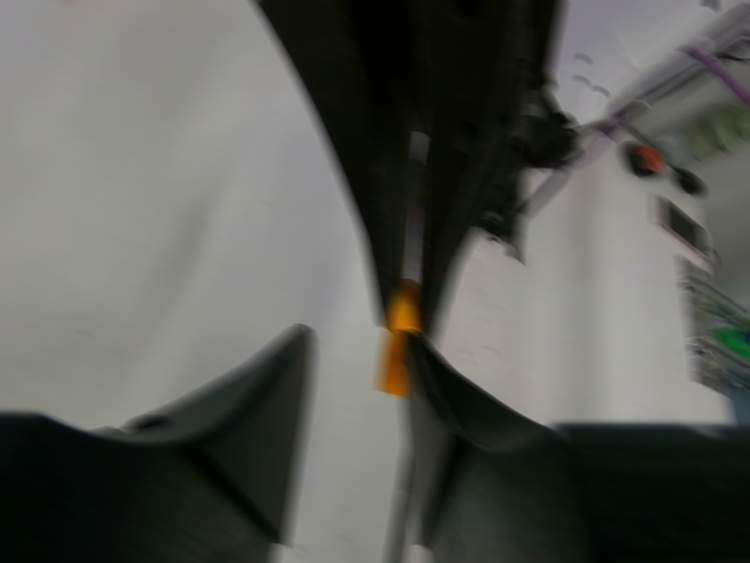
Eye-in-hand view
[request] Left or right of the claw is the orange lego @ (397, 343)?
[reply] Right
